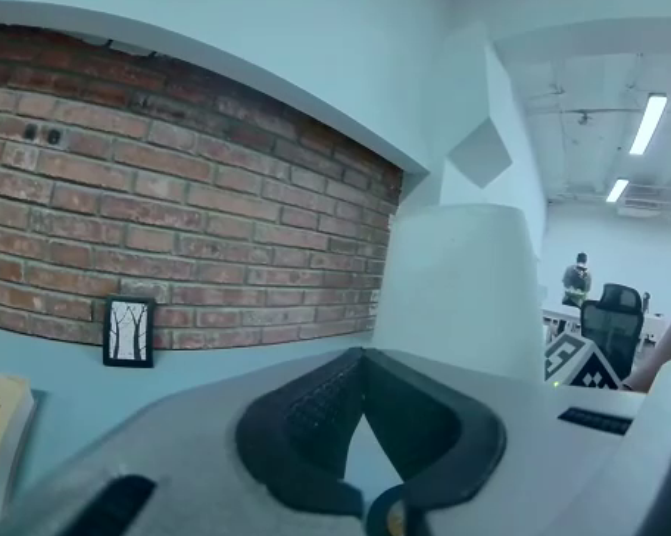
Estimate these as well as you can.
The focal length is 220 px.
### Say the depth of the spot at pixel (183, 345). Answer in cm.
51.8 centimeters.

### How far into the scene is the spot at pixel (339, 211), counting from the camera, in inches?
28.1 inches.

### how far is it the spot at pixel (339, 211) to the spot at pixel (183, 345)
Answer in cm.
59.4 centimeters.

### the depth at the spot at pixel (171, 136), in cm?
39.7 centimeters.

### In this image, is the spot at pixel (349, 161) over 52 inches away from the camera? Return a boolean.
False

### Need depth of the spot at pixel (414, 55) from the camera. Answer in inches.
22.9 inches.

